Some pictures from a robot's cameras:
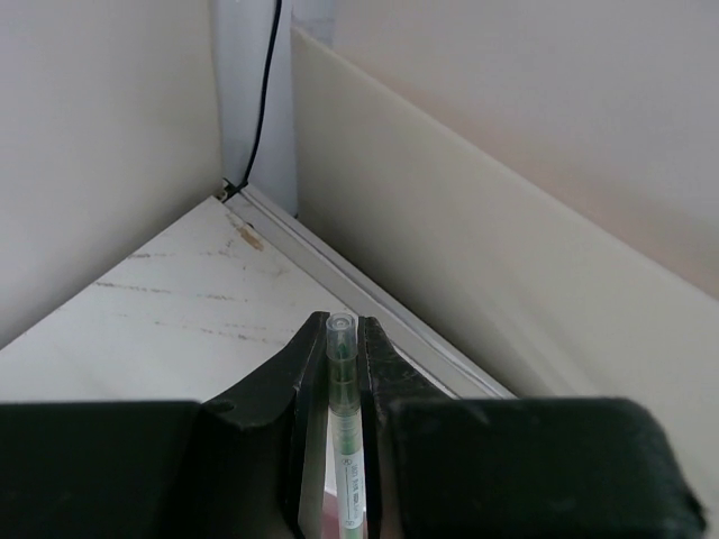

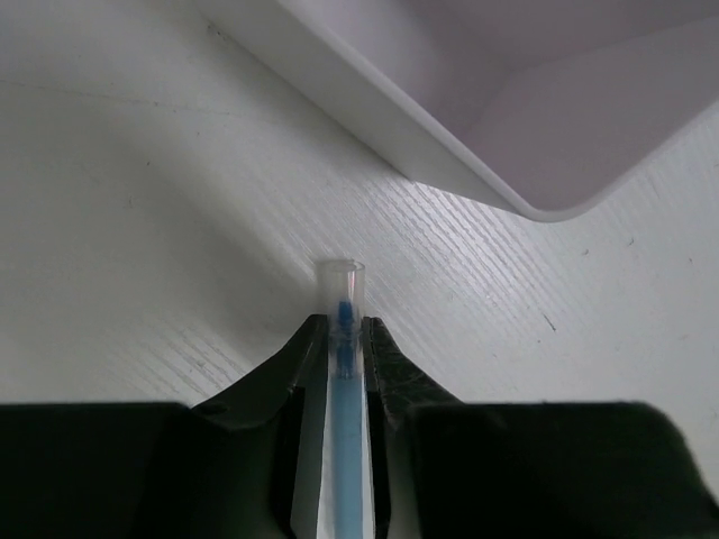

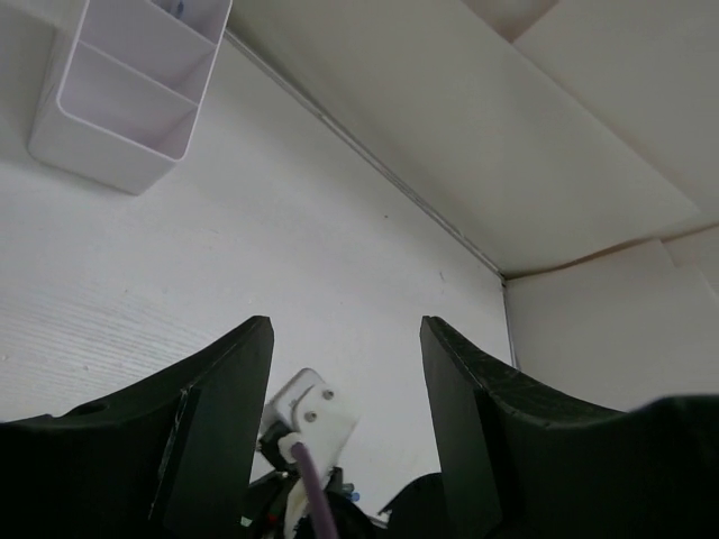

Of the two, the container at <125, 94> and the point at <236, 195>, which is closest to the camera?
the container at <125, 94>
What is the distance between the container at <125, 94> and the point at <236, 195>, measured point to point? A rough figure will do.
16 cm
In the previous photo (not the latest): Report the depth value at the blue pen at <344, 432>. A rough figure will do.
16 cm
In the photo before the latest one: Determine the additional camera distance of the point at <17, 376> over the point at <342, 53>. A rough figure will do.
7 cm
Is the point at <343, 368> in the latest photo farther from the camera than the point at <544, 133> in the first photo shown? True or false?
true
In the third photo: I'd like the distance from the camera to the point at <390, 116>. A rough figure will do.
70 cm
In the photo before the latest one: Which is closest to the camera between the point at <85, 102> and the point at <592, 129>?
the point at <592, 129>
